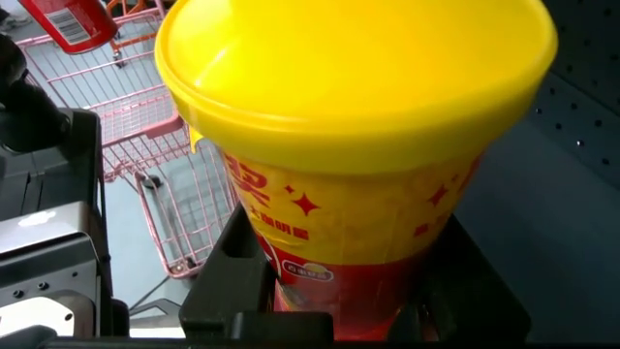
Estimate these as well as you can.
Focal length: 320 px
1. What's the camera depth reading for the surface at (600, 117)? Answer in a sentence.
Its depth is about 267 mm.
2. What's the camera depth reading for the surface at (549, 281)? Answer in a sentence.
Its depth is about 224 mm.
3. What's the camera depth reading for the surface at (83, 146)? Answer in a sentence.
Its depth is about 510 mm.
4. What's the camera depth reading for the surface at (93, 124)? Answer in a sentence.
Its depth is about 542 mm.
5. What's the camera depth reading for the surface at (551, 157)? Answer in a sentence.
Its depth is about 291 mm.
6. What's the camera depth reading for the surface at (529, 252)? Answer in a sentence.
Its depth is about 237 mm.
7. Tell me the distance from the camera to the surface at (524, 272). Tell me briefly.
Maybe 228 mm.
